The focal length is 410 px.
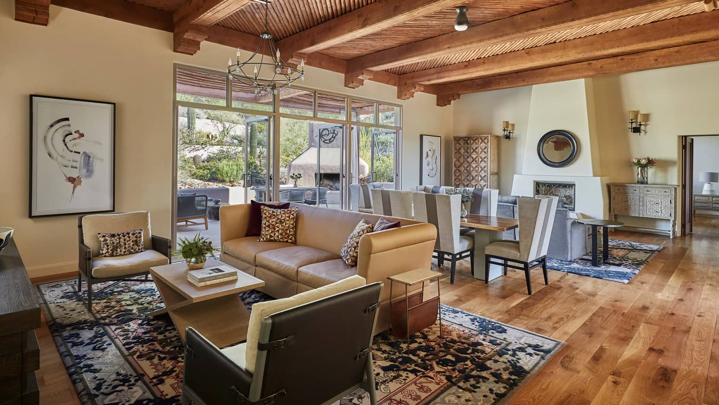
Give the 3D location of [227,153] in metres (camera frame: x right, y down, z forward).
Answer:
(-1.92, -0.71, 5.89)

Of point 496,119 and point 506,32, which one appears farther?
point 496,119

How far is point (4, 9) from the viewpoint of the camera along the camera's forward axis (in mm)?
4152

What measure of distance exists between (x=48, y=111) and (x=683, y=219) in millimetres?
10229

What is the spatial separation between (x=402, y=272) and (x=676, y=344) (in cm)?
211

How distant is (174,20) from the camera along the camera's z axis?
5.12 metres

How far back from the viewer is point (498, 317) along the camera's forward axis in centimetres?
356

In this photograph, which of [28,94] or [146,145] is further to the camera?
[146,145]

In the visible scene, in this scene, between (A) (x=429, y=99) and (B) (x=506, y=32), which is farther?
(A) (x=429, y=99)

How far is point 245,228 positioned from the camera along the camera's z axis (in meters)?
4.75

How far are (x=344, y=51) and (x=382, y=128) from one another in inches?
78.7

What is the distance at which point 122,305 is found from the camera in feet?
12.0

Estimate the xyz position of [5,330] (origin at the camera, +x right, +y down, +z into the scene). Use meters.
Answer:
(-1.13, 0.41, 1.30)

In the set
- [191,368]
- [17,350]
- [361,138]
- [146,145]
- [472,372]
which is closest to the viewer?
[17,350]

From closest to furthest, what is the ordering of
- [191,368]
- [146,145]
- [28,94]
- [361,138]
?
[191,368]
[28,94]
[146,145]
[361,138]

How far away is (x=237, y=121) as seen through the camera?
597 cm

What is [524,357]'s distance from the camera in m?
2.81

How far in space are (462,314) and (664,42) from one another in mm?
4666

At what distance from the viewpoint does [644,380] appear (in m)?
2.52

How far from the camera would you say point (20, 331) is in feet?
4.39

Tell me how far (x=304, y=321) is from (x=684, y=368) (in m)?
2.73

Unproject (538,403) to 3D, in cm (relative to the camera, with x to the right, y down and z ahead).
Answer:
(100, 112, 227)

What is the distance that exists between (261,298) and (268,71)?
3.82 m
